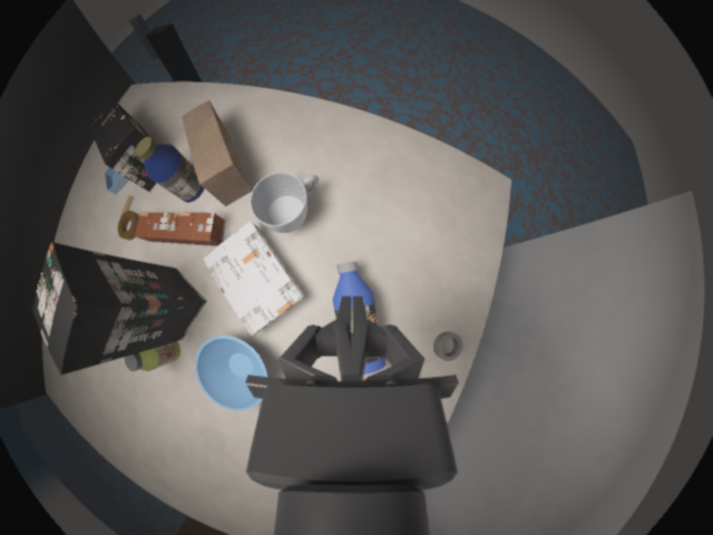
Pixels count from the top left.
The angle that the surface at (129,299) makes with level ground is 90 deg.
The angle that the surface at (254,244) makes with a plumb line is 90 deg.
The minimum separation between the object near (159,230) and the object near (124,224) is 38mm.
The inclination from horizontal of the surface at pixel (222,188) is 90 deg.
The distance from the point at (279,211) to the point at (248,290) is 137mm.
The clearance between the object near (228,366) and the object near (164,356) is 63mm.
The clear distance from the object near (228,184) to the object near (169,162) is 19mm.
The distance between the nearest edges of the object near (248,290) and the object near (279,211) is 12mm.
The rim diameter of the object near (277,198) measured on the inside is 77mm.
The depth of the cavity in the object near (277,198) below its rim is 69mm.
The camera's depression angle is 82 deg.
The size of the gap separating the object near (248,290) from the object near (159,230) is 12mm.
